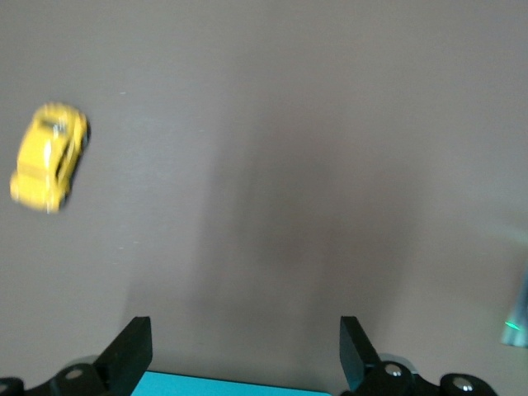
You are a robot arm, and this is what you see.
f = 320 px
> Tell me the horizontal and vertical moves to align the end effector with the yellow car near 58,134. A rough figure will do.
Left: 20 centimeters, then up: 12 centimeters.
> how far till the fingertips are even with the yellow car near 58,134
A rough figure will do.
17 centimeters.
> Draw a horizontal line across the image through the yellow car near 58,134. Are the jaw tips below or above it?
Below.
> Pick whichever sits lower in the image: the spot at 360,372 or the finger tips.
The spot at 360,372.
